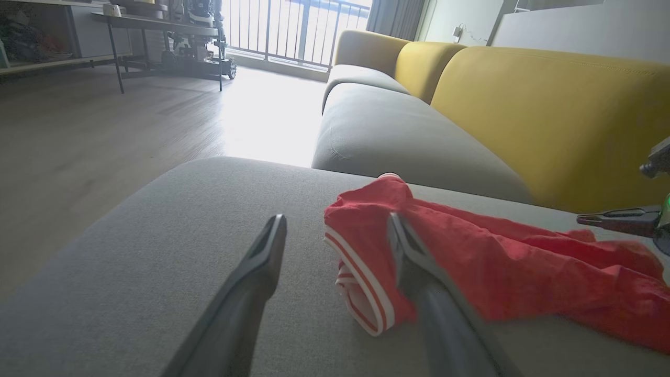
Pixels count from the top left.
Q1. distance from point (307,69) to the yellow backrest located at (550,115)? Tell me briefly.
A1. About 3.382 metres.

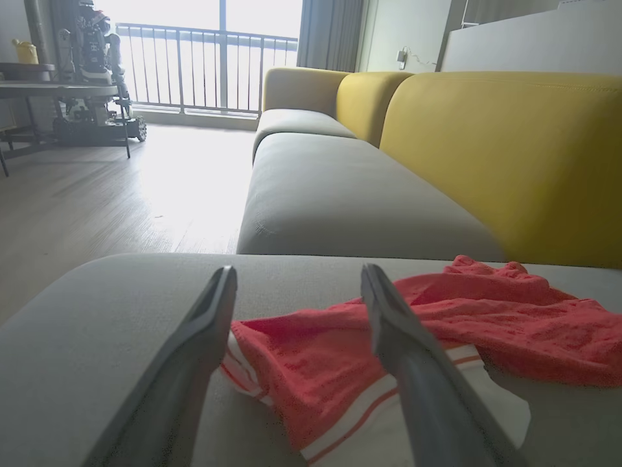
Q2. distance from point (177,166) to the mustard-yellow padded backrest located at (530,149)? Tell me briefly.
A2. About 2.043 metres.

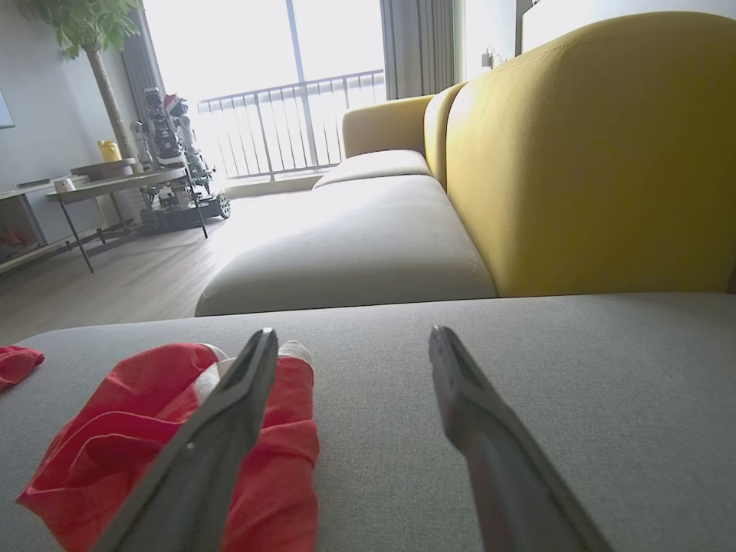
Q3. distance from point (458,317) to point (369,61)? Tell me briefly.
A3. About 3.883 metres.

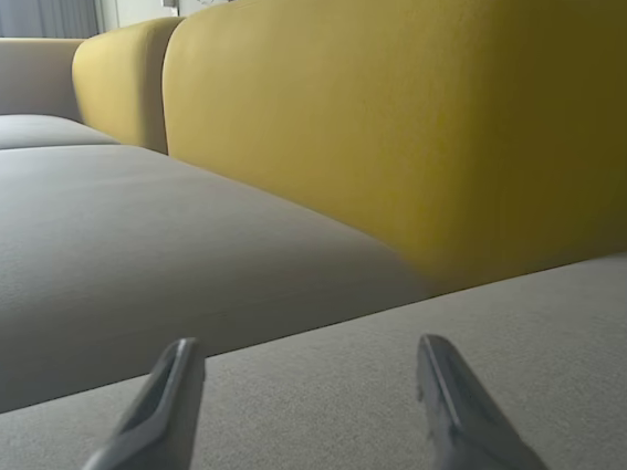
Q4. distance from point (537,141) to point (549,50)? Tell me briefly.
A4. About 0.090 metres.

